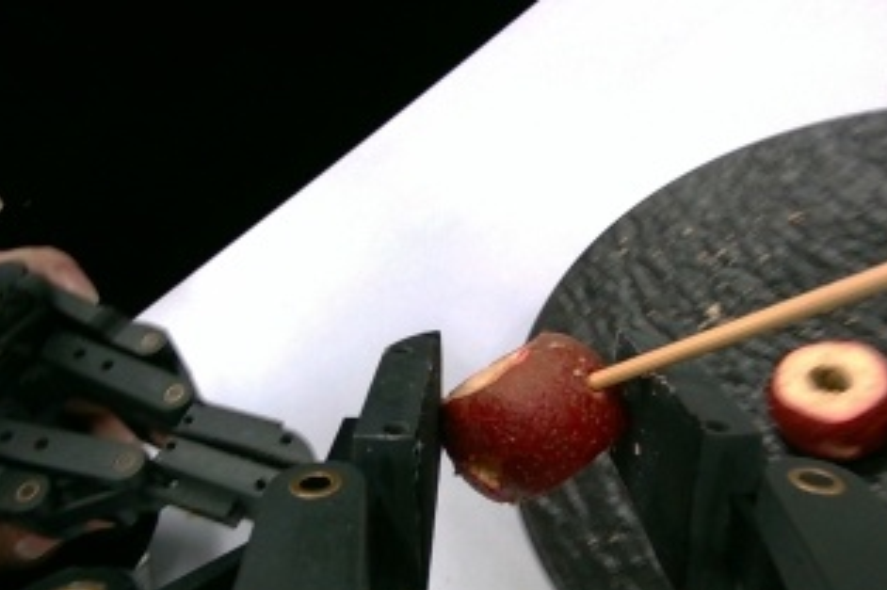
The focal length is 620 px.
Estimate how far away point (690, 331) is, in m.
0.210
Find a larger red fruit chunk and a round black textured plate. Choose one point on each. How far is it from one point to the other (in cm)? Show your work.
Larger red fruit chunk: at (529, 422), depth ≈ 8.8 cm
Round black textured plate: at (854, 190), depth ≈ 20.8 cm
Gap in the image plane ≈ 13.6 cm
Depth gap = 20.8 - 8.8 = 12.0 cm
Distance = √(gap in the image plane² + depth gap²) = √(13.6² + 12.0²) = 18.1 cm
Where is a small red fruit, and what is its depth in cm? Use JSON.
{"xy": [834, 393], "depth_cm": 15.5}
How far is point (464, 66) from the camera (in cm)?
49.5
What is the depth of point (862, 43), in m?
0.279
